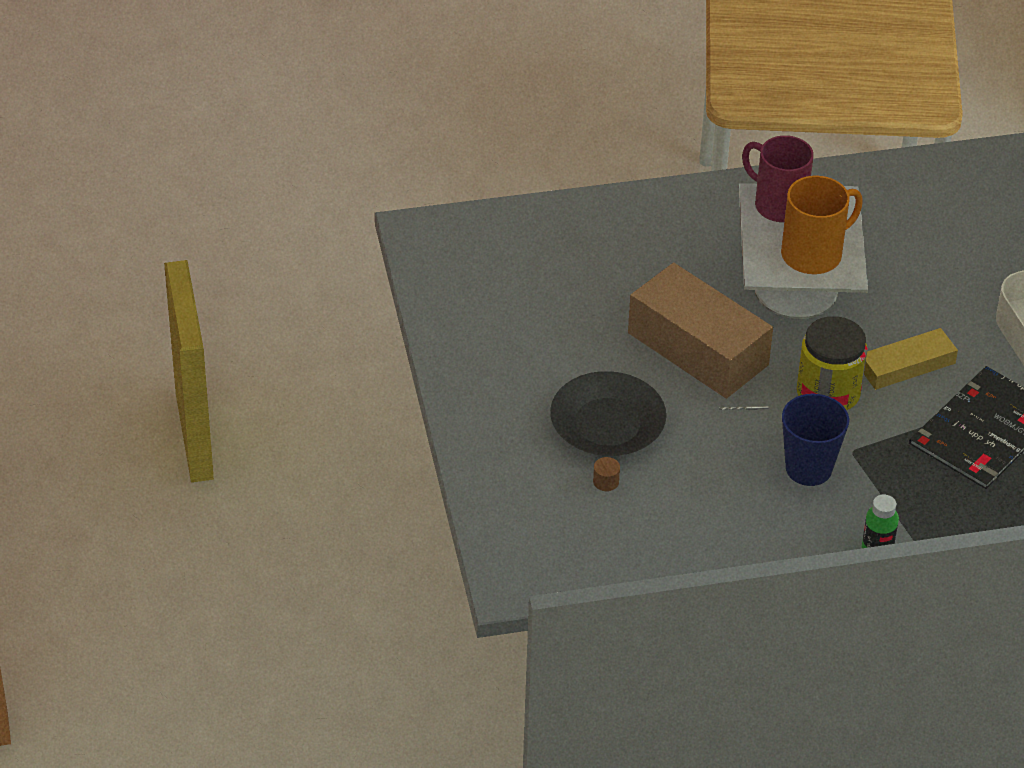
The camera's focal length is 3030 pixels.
Q: what is distance of the book @ column 977, row 428 to the camera
I need it in m. Leave out the unit.
A: 4.15
Q: Who is nearer to the camera, the mug @ column 817, row 223 or the point at column 119, row 282?
A: mug @ column 817, row 223
Q: I want to know how far the jar @ column 833, row 360 is from the camera. I need it in m. Leave out the unit.
A: 4.10
Q: what is distance of the block @ column 909, row 358 to the camera
I need it in m. Leave out the unit.
A: 4.22
